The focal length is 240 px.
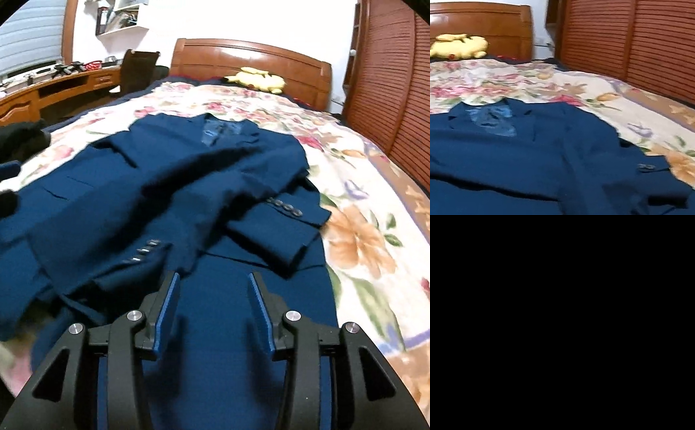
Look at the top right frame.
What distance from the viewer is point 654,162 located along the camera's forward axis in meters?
0.36

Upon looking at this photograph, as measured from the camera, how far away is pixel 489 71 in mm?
1198

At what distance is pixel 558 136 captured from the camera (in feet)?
1.47

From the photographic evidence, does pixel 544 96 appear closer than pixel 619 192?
No

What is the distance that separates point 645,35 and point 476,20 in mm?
1158

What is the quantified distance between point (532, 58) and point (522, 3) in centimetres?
48.3

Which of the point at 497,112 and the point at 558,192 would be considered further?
the point at 497,112

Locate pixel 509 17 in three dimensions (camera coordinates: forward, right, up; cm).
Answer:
(172.0, -38.4, 70.5)

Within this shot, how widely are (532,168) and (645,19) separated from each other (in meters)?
0.97

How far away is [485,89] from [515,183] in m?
0.61

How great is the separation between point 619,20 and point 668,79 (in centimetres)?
42.1

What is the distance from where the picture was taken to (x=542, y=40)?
1.91 m

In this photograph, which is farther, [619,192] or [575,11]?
[575,11]

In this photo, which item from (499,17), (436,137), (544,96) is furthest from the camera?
(499,17)

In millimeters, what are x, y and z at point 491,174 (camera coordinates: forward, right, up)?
(287, -90, -83)

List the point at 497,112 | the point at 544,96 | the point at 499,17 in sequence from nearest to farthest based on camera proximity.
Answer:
1. the point at 497,112
2. the point at 544,96
3. the point at 499,17

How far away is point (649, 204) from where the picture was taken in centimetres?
26.9

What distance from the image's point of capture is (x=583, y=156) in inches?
14.91

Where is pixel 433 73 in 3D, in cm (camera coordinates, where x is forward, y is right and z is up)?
(112.4, -66.0, 21.4)

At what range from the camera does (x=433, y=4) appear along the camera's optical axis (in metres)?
1.42

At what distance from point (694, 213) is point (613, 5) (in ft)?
3.81

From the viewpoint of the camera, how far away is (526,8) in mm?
1778

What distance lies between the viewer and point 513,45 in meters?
1.76
